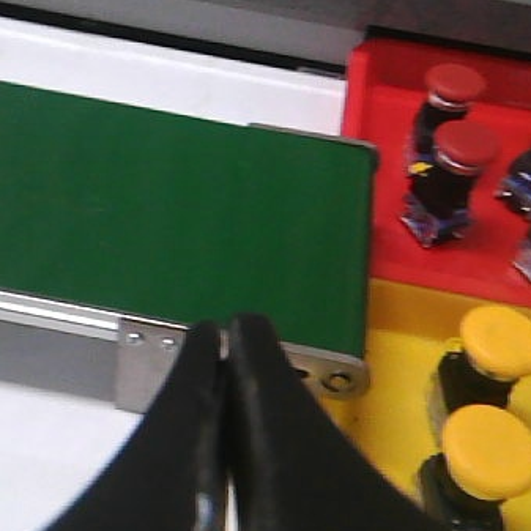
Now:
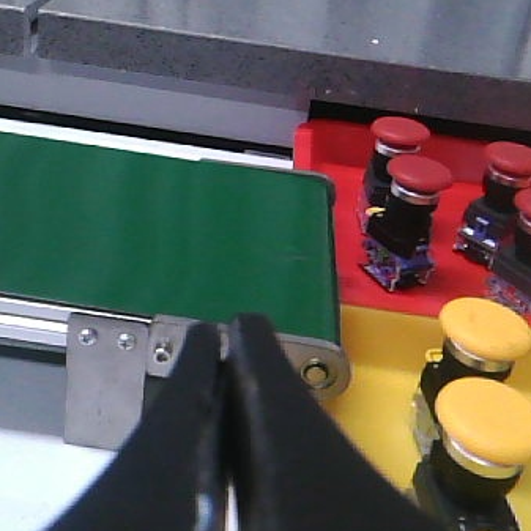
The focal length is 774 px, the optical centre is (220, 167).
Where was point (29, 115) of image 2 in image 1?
[85, 25]
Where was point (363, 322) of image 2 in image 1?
[392, 294]
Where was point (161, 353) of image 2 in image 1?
hidden
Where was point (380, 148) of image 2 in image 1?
[432, 100]
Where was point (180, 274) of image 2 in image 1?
[222, 273]
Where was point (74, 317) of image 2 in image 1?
[123, 322]
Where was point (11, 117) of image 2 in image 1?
[67, 26]
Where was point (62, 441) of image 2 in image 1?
[114, 408]
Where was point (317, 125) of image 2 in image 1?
[373, 48]
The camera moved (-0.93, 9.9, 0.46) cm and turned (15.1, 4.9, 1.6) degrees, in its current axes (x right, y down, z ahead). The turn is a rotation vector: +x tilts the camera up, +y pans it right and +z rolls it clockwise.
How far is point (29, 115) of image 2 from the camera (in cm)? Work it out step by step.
Same point in image 1: (85, 25)
Lens distortion: small
With the camera's turn undone = (85, 25) rotated by (-15.1, -4.9, -1.6) degrees = (16, 235)
Shift in y = 235 − 115 = 120 px
Pixels from centre = 235 − 167 = 68 px
Depth = (focal length × move down − pixels from centre × move ahead) ÷ shift = (774 × 9.9 − 68 × 0.46) ÷ 120 = (7662.6 − 31.28) ÷ 120 = 7631.32 ÷ 120 = 63.6 cm
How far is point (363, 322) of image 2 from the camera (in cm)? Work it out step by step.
Same point in image 1: (392, 294)
Lens distortion: small
With the camera's turn undone = (392, 294) rotated by (-15.1, -4.9, -1.6) degrees = (341, 510)
Shift in y = 510 − 322 = 188 px
Pixels from centre = 510 − 167 = 343 px
Depth = (focal length × move down − pixels from centre × move ahead) ÷ shift = (774 × 9.9 − 343 × 0.46) ÷ 188 = (7662.6 − 157.78) ÷ 188 = 7504.82 ÷ 188 = 39.9 cm
